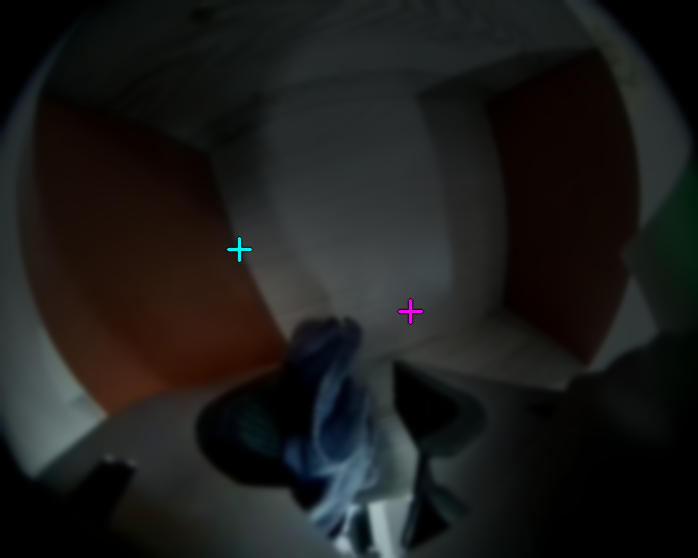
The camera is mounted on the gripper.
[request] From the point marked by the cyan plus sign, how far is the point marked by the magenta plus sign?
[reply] 171 millimetres.
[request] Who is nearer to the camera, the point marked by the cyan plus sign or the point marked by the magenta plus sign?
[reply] The point marked by the cyan plus sign.
